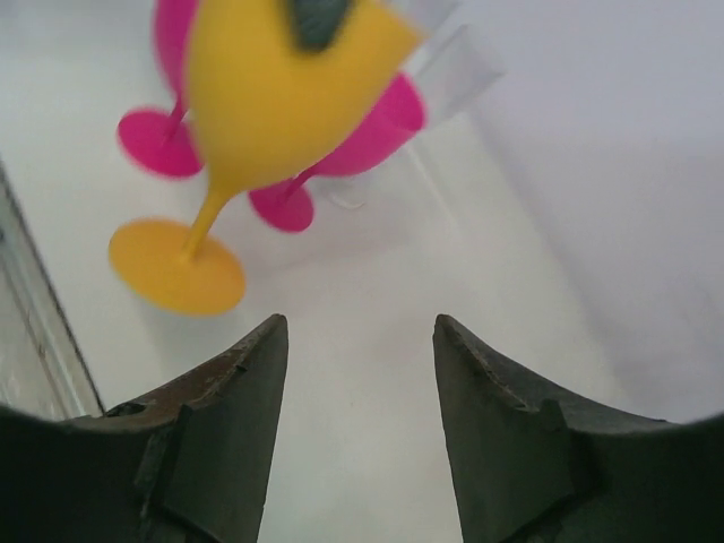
Of the two, the spot at pixel 694,201 and the spot at pixel 578,300, the farther is the spot at pixel 578,300.
The distance between the lens and the spot at pixel 195,179 is 39 cm.
The distance from the camera to the spot at pixel 528,147 comes out to 78 cm.
In this photo, of the spot at pixel 303,191 and the spot at pixel 491,17, the more distant one is the spot at pixel 491,17.
The range from the camera to the spot at pixel 663,269 is 69 cm.
The Euclidean distance from the spot at pixel 195,179 to the spot at pixel 303,191 measures 12 cm.
The distance of the spot at pixel 528,147 from the spot at pixel 578,300 is about 29 cm.
